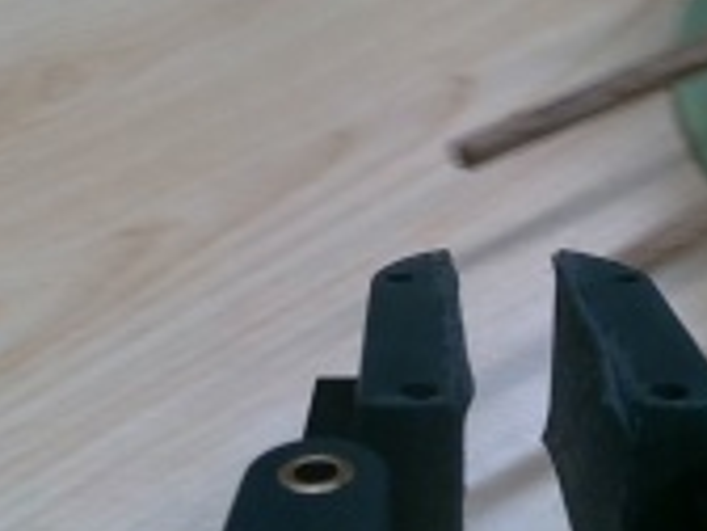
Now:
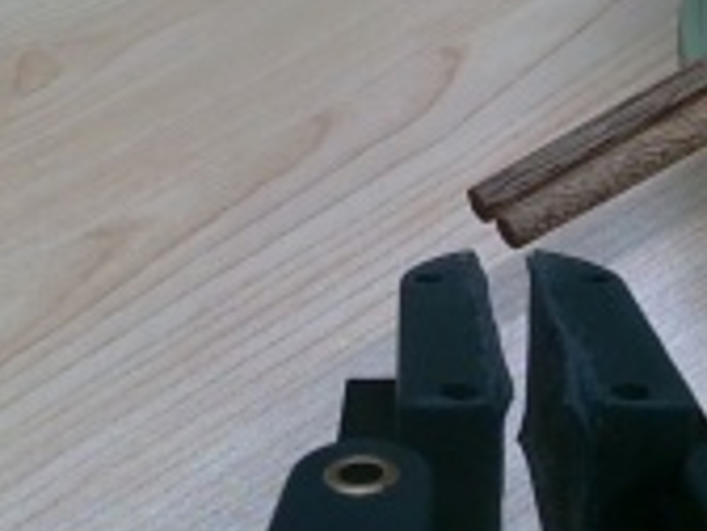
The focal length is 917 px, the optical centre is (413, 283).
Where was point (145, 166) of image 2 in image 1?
[172, 172]
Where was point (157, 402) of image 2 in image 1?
[191, 389]
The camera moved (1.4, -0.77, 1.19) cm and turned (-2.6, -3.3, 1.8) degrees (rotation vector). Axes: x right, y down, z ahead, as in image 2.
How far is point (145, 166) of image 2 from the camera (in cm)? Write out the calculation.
Match in image 1: (172, 172)
Lens distortion: small
Without the rotation = (172, 172) rotated by (2.6, 3.3, -1.8) degrees = (222, 138)
Parallax in x = 222 - 145 = 77 px
Pixels from centre = 222 - 413 = -191 px
Depth = (focal length * move right - pixels from centre * move ahead) / parallax = (917 * 1.4 - (-191) * 1.19) / 77 = (1283.8 - (-227.29)) / 77 = 1511.09 / 77 = 19.6 cm
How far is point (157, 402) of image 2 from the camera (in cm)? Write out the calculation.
Match in image 1: (191, 389)
Lens distortion: small
Without the rotation = (191, 389) rotated by (2.6, 3.3, -1.8) degrees = (250, 352)
Parallax in x = 250 - 157 = 93 px
Pixels from centre = 250 - 413 = -163 px
Depth = (focal length * move right - pixels from centre * move ahead) / parallax = (917 * 1.4 - (-163) * 1.19) / 93 = (1283.8 - (-193.97)) / 93 = 1477.77 / 93 = 15.9 cm
